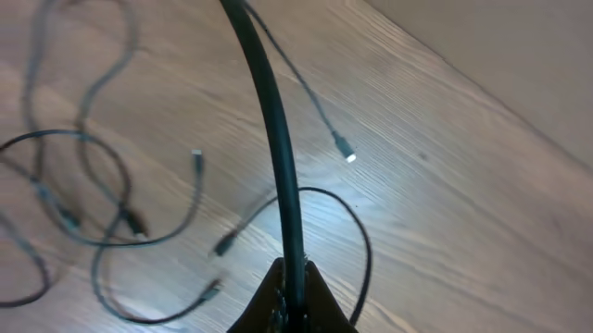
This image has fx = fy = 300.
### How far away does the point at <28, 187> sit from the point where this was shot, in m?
The camera is 0.383 m from the point at <28, 187>.

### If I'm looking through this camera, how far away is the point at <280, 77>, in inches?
I'd estimate 17.3 in.

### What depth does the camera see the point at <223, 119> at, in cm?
The camera is 42.5 cm from the point at <223, 119>.

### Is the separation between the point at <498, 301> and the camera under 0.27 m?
No.

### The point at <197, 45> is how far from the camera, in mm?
Somewhere near 425 mm.

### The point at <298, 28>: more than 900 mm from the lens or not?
No.

